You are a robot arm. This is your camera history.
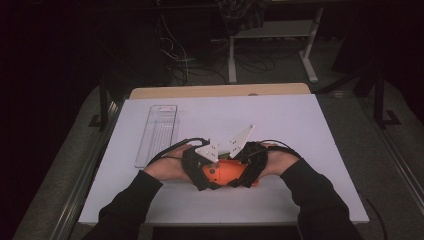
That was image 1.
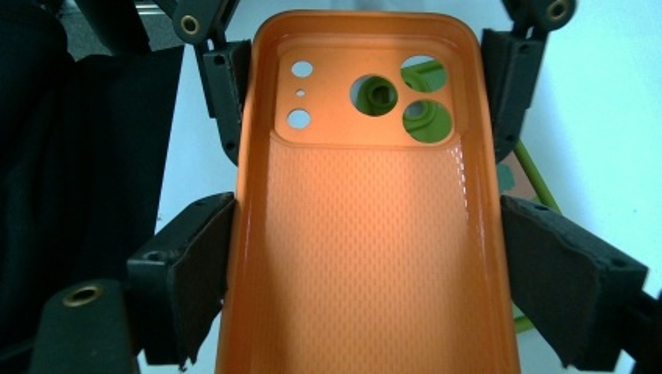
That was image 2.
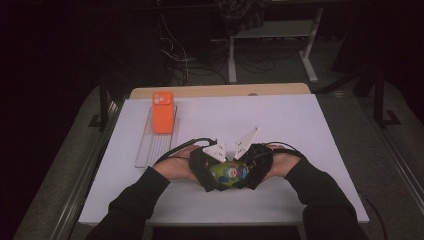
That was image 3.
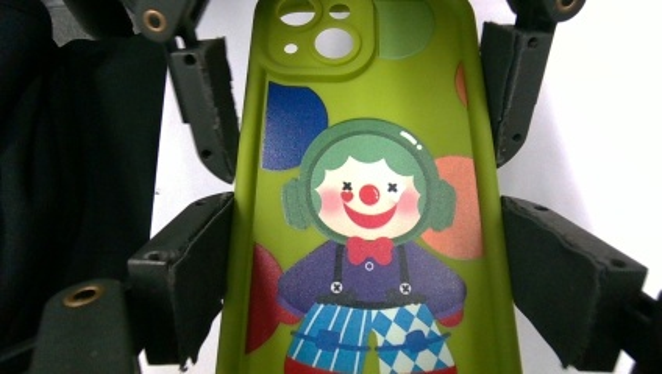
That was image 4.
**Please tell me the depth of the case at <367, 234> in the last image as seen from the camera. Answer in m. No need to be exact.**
0.08 m

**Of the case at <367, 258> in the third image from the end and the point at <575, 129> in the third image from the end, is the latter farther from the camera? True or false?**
True

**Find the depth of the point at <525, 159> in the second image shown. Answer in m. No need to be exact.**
0.19 m

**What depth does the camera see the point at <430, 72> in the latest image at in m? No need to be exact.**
0.10 m

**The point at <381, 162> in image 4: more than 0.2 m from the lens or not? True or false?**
False

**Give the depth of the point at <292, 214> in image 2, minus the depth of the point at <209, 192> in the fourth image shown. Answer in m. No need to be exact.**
-0.09 m

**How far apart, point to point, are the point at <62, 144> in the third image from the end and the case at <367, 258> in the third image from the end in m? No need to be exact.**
0.24 m

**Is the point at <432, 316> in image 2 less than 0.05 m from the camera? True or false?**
False

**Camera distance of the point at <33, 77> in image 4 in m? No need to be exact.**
0.22 m

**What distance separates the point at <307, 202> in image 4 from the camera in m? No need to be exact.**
0.09 m

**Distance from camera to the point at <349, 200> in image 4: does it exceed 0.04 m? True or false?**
True

